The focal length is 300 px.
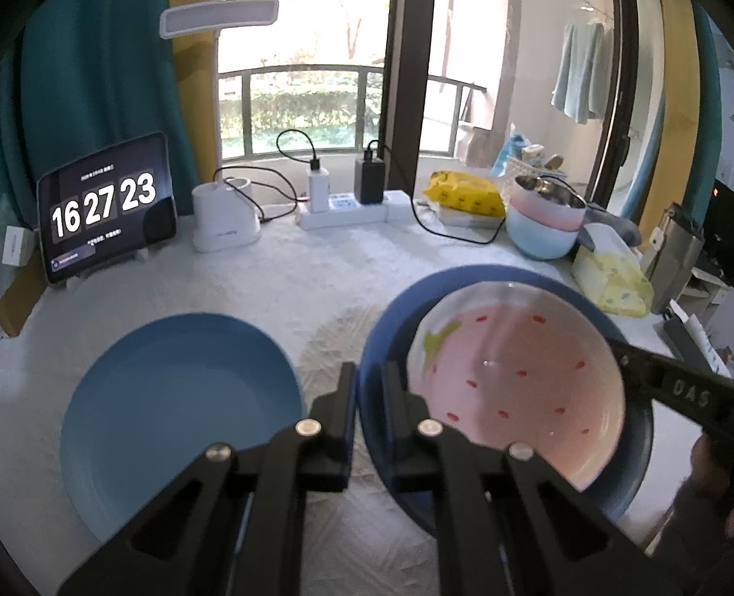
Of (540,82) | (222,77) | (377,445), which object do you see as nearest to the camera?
(377,445)

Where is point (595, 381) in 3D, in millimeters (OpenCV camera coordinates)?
(131, 48, 126)

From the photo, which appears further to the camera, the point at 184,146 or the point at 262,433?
the point at 184,146

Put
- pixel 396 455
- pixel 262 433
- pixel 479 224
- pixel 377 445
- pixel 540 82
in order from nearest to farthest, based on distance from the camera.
pixel 396 455 < pixel 377 445 < pixel 262 433 < pixel 479 224 < pixel 540 82

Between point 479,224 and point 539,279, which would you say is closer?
point 539,279

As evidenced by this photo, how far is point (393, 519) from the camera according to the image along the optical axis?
0.14 metres

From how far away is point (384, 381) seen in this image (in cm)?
10.7

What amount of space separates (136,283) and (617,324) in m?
0.63

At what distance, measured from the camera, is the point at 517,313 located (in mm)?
165

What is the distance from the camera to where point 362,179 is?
0.41 m

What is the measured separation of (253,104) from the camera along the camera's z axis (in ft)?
4.80

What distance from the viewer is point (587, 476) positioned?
8.3cm

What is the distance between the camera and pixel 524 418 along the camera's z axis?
147mm

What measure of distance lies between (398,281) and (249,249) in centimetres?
20.1

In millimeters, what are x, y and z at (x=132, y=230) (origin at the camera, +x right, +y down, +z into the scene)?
(-338, -98, 316)

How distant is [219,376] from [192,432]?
1.98 inches

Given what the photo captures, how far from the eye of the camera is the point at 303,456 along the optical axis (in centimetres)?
7.0

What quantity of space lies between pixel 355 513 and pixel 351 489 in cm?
1.7

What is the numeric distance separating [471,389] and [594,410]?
0.08m

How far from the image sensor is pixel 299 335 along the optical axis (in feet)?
0.85

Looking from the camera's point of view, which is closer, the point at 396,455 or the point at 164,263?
the point at 396,455

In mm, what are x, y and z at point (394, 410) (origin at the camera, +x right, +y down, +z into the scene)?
(9, 35, 88)

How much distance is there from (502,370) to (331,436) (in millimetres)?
130
